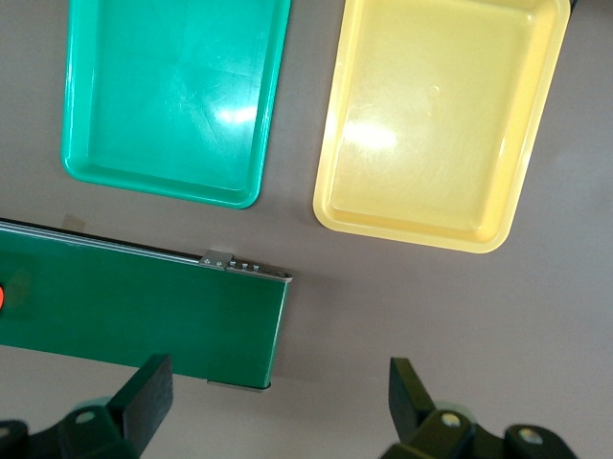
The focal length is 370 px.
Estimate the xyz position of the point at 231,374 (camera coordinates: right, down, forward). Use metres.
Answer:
(-0.100, 0.185, 0.477)

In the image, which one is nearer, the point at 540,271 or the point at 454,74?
the point at 454,74

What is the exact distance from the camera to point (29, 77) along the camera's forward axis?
46.6 cm

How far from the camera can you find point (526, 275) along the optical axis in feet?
1.745

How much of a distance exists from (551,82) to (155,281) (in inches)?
22.22

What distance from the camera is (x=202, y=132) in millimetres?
482

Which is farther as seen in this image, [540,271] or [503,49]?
[540,271]

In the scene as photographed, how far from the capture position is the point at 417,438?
0.317 ft

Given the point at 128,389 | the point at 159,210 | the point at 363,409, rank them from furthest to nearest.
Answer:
the point at 363,409, the point at 159,210, the point at 128,389

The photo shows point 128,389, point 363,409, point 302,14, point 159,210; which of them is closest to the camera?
point 128,389

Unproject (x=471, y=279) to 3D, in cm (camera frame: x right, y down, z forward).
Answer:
(23.4, 7.0, 53.1)

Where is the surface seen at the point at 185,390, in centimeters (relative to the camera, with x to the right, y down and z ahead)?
(-18.8, 24.2, 55.9)

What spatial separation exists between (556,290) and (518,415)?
21.1cm

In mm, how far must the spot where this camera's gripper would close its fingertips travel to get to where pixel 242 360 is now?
337

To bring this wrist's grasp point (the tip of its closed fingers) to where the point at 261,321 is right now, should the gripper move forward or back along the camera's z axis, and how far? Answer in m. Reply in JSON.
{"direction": "forward", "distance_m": 0.301}

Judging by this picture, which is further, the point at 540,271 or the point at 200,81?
the point at 540,271

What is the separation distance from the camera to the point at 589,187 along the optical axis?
0.508m

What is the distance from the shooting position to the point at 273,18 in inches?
17.89

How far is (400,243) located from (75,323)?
0.435 metres

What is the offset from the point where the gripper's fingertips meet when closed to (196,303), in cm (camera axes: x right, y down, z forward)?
(-12.7, 3.0, 29.2)

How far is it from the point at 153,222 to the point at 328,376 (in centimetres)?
33.8

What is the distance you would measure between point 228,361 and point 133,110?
13.65 inches

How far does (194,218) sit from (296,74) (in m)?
0.233

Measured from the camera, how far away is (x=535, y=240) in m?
0.522

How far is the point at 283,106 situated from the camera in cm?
47.9

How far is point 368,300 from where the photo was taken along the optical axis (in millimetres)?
534

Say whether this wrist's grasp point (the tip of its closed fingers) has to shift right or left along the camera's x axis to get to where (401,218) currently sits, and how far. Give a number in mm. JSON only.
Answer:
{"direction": "right", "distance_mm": 139}
